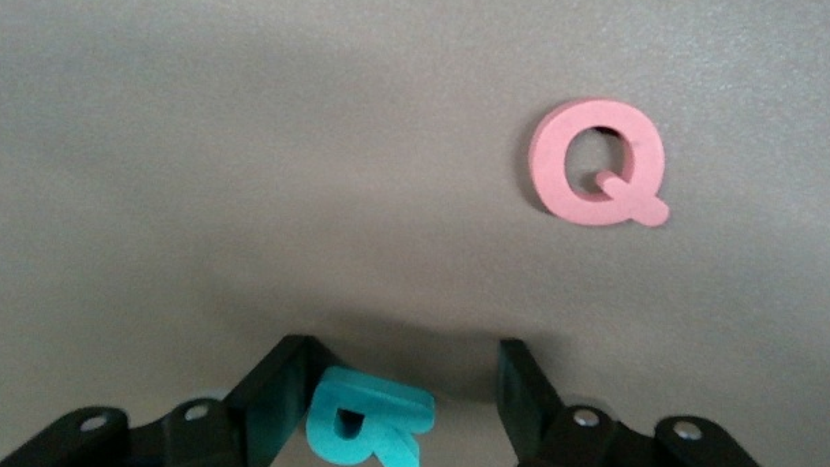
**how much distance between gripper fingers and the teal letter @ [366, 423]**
Something like 2.4 cm.

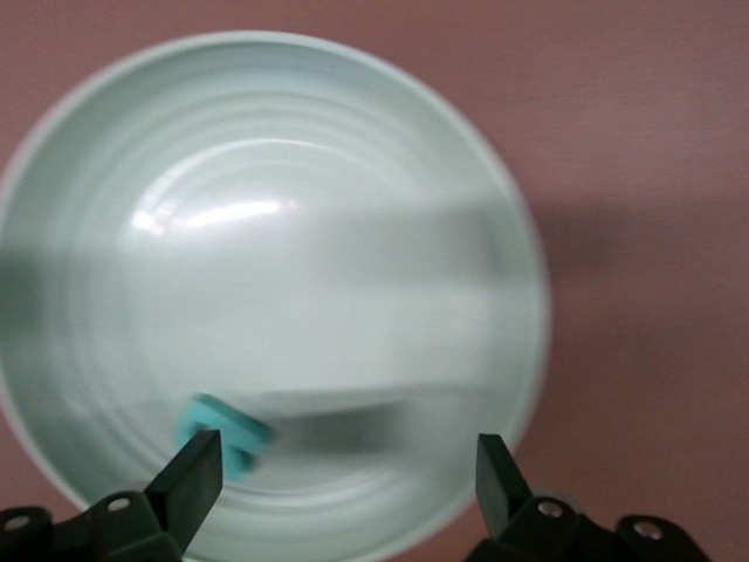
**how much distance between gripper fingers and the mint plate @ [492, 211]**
Something like 10.2 cm.

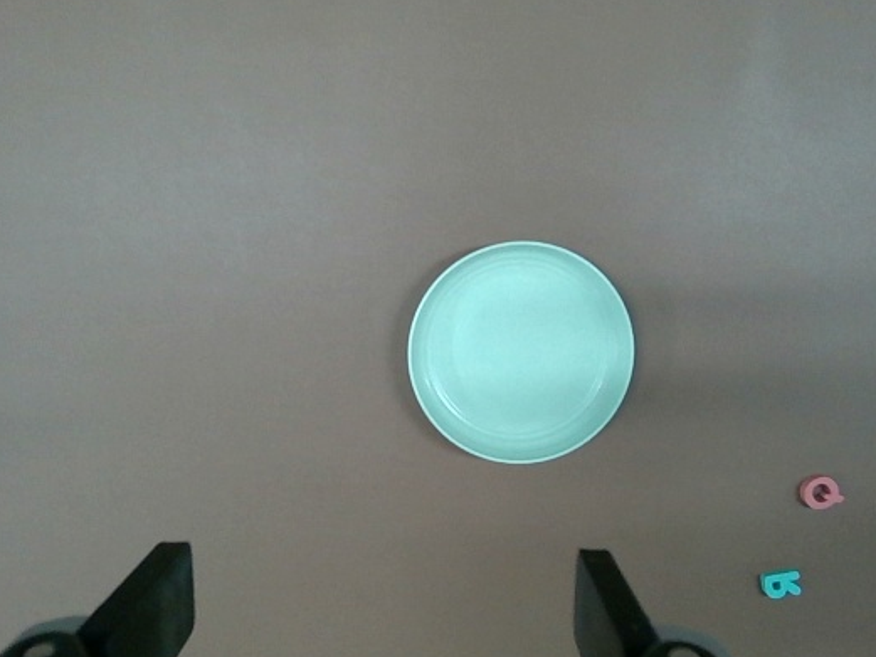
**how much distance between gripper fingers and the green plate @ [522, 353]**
Something like 44.4 cm.

